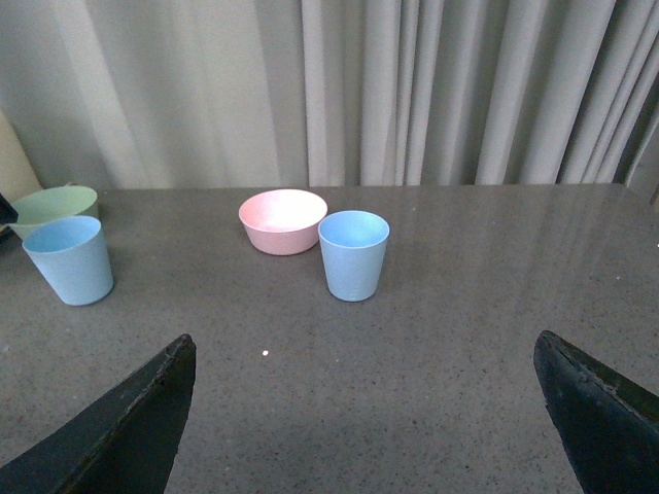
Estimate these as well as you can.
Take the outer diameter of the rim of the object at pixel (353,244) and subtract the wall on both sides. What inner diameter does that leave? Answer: Roughly 6.9 cm.
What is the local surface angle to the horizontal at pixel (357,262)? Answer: Roughly 82°.
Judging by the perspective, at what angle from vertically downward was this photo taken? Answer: Roughly 57°.
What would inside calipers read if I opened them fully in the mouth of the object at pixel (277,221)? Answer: Roughly 11.0 cm.
